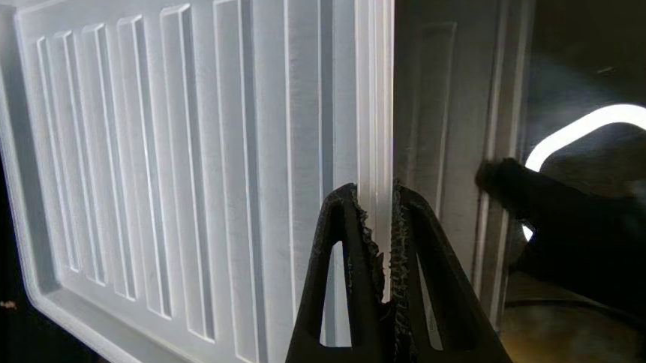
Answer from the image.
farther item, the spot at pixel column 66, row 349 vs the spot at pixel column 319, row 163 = spot at pixel column 66, row 349
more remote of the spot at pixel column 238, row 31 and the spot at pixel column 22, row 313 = spot at pixel column 22, row 313
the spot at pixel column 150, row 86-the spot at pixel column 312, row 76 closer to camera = spot at pixel column 312, row 76
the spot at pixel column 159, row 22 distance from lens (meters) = 0.210
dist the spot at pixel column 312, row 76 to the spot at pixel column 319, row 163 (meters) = 0.030
